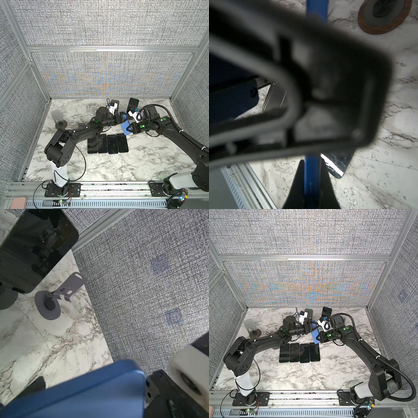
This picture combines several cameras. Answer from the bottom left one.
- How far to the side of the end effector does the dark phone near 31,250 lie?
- left 10.4 cm
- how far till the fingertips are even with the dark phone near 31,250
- roughly 13.7 cm
